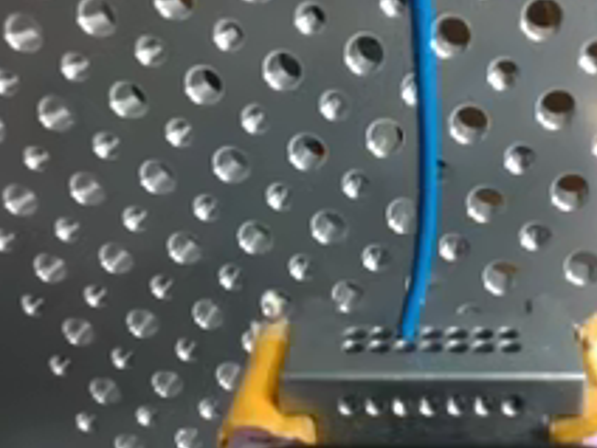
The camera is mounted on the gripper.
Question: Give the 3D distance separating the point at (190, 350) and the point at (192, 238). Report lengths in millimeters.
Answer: 36 mm

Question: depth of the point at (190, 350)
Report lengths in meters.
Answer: 0.244 m

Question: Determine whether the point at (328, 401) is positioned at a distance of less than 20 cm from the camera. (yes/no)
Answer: Yes

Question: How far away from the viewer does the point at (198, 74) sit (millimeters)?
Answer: 207 mm

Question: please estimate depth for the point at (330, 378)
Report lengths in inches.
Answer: 4.5 in

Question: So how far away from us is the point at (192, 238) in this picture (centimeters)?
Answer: 22.8 cm

